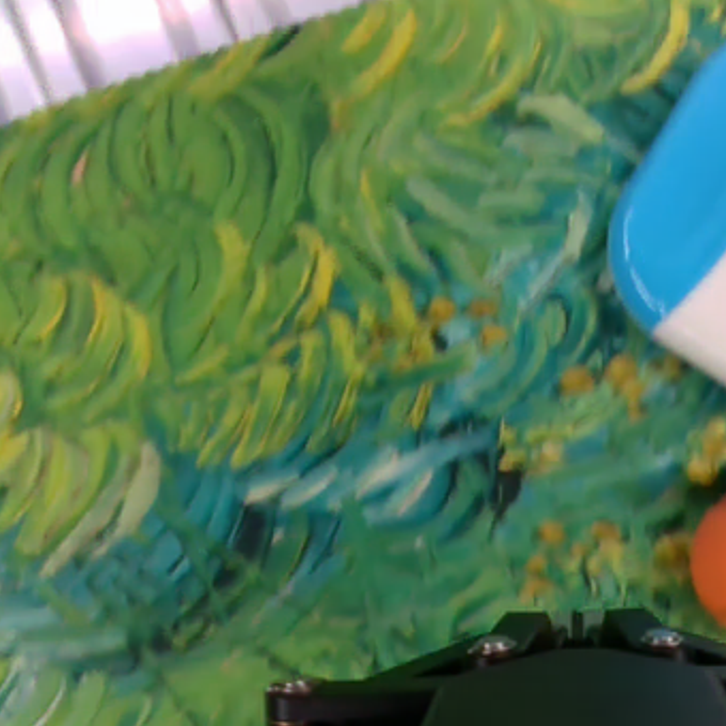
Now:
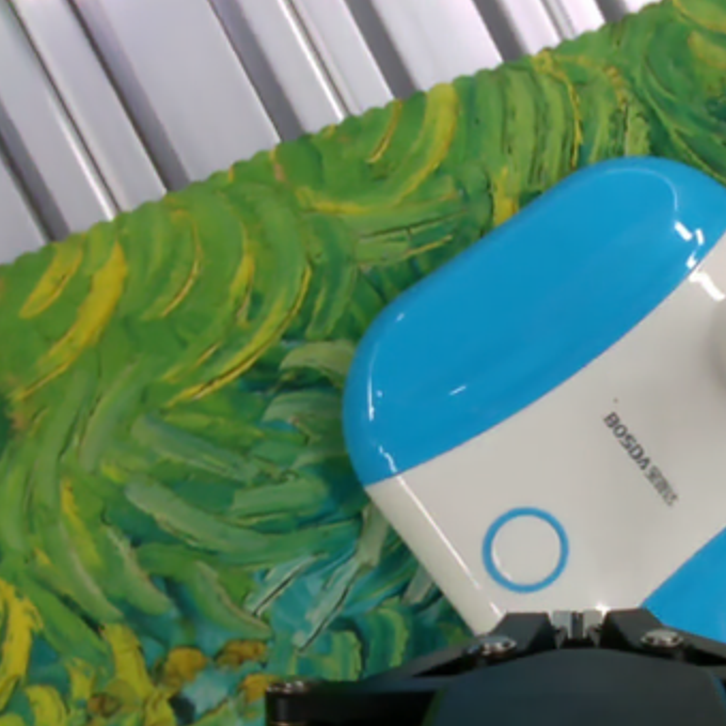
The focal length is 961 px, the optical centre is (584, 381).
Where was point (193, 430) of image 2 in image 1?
[454, 145]
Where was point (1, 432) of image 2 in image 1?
[322, 128]
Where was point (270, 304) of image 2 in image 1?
[511, 63]
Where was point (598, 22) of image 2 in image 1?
out of view
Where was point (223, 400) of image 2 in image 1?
[475, 127]
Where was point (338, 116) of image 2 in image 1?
out of view
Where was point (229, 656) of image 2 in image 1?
[471, 308]
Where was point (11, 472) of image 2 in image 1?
[327, 157]
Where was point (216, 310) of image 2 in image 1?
[475, 63]
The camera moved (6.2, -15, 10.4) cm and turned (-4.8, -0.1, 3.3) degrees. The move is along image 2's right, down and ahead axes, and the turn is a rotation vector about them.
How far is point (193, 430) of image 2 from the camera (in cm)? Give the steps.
Match in image 1: (454, 145)
Lens distortion: small
With the camera's turn undone = (454, 145) rotated by (4.8, 0.1, -3.3) degrees = (437, 66)
Shift in y = 66 - 430 = -364 px
Pixels from centre = 66 - 381 = -315 px
Depth = (focal length * move down - pixels from centre * move ahead) / shift = (961 * (-15) - (-315) * 10.4) / (-364) = (-14415 - (-3276)) / (-364) = -11139 / (-364) = 30.6 cm
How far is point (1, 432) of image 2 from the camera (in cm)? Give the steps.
Match in image 1: (322, 128)
Lens distortion: small
With the camera's turn undone = (322, 128) rotated by (4.8, 0.1, -3.3) degrees = (300, 56)
Shift in y = 56 - 432 = -376 px
Pixels from centre = 56 - 381 = -325 px
Depth = (focal length * move down - pixels from centre * move ahead) / shift = (961 * (-15) - (-325) * 10.4) / (-376) = (-14415 - (-3380)) / (-376) = -11035 / (-376) = 29.3 cm
